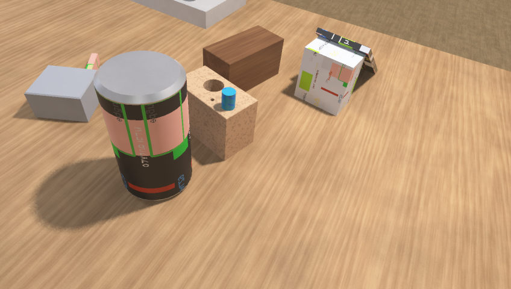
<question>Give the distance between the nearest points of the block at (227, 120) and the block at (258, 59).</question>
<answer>27 mm</answer>
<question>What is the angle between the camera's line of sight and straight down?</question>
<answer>45°</answer>
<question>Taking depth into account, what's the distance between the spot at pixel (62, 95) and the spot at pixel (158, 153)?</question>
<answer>162 mm</answer>
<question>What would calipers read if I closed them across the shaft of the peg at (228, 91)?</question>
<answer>13 mm</answer>
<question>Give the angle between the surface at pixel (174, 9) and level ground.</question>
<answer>90°</answer>
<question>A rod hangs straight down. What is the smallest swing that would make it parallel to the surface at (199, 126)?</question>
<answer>0°</answer>
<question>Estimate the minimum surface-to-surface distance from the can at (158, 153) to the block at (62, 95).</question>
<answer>81 mm</answer>
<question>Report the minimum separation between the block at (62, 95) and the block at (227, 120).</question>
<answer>96 mm</answer>
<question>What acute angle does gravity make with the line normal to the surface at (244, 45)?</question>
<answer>0°</answer>
